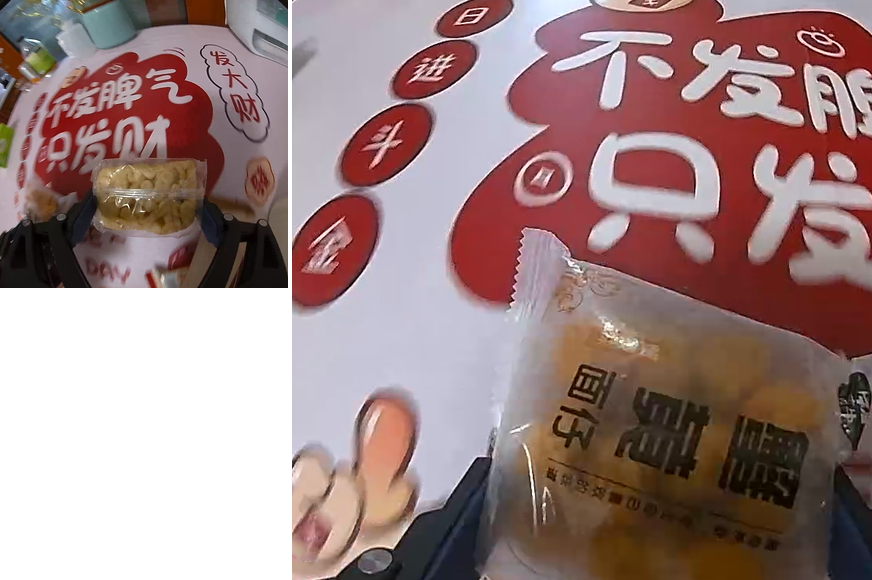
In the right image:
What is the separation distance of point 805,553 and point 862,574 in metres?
0.019

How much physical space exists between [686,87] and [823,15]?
0.514 ft

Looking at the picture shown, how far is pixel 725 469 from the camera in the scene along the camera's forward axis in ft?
0.291

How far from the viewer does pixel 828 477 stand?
3.48 inches

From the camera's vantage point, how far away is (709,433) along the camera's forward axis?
0.092 meters

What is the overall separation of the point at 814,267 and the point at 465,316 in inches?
5.45

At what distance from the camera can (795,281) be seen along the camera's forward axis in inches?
6.86

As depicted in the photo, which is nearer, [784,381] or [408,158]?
[784,381]

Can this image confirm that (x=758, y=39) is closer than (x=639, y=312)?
No

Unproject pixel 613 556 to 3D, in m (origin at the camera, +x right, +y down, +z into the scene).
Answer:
(0.005, 0.053, 0.086)

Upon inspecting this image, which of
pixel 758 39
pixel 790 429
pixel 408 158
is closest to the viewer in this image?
pixel 790 429

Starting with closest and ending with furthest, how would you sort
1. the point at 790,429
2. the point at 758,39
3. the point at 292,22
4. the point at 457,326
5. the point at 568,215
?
1. the point at 790,429
2. the point at 457,326
3. the point at 568,215
4. the point at 758,39
5. the point at 292,22

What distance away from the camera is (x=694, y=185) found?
201 mm

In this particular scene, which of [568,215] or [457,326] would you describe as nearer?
[457,326]

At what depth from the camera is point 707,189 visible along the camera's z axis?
19.9 centimetres

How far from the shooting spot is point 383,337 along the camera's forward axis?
0.585 feet

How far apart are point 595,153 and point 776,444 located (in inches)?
6.29

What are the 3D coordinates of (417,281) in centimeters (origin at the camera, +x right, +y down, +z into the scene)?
(-6.7, -0.4, 18.9)

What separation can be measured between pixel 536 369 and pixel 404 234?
0.125 meters

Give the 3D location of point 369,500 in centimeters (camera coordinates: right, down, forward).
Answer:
(-7.8, 7.2, 14.8)

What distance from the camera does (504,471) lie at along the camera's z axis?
96mm

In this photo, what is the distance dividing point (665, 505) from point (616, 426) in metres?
0.019

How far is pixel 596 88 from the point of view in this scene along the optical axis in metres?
0.239
